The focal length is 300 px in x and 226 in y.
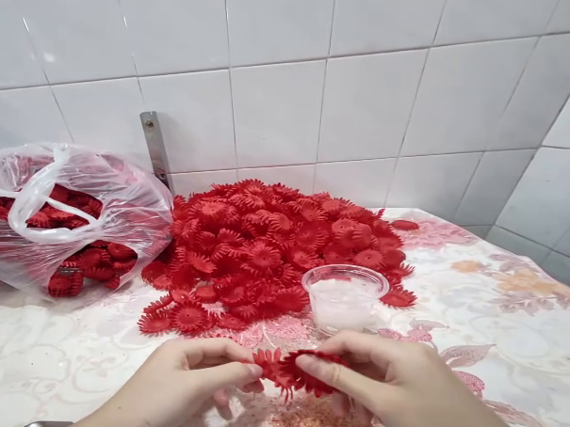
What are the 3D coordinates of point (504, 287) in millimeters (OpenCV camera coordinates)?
(240, 113, 380)

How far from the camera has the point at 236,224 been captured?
15.20 inches

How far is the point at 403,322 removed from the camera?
11.87 inches

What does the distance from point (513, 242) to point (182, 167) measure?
2.240ft

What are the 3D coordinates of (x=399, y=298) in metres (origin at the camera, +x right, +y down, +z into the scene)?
(0.123, 0.123, 0.341)

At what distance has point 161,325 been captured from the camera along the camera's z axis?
0.271 meters

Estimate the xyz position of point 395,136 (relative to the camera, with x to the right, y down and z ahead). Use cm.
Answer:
(18.4, -17.2, 63.2)

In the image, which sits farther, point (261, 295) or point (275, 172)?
point (275, 172)

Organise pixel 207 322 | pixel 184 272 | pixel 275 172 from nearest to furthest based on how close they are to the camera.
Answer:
pixel 207 322 < pixel 184 272 < pixel 275 172

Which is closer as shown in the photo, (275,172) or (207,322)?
(207,322)

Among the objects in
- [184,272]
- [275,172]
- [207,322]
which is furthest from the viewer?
[275,172]

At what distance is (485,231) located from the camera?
2.524 ft

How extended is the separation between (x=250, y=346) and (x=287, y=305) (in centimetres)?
7.0

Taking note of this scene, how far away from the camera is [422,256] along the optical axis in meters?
0.455

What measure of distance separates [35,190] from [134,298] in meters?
0.187

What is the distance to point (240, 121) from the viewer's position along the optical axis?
566 millimetres

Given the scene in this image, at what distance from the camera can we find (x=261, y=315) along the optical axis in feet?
0.976

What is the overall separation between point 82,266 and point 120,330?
0.146 m

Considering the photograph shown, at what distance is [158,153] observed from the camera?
563 millimetres

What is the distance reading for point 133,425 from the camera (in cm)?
11.5

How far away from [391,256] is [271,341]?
217 millimetres

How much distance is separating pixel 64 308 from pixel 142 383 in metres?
0.243
